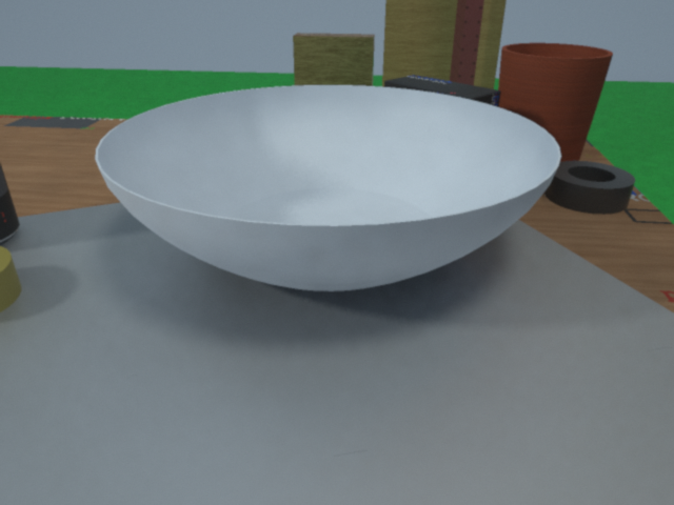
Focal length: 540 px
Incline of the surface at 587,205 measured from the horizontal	90°
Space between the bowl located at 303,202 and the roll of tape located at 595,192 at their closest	6 cm
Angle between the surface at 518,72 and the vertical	3°
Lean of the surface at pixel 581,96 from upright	4°
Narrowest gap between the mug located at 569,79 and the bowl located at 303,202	8 cm
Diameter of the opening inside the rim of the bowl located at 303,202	25 cm
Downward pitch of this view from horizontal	29°
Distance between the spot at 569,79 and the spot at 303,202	23 cm
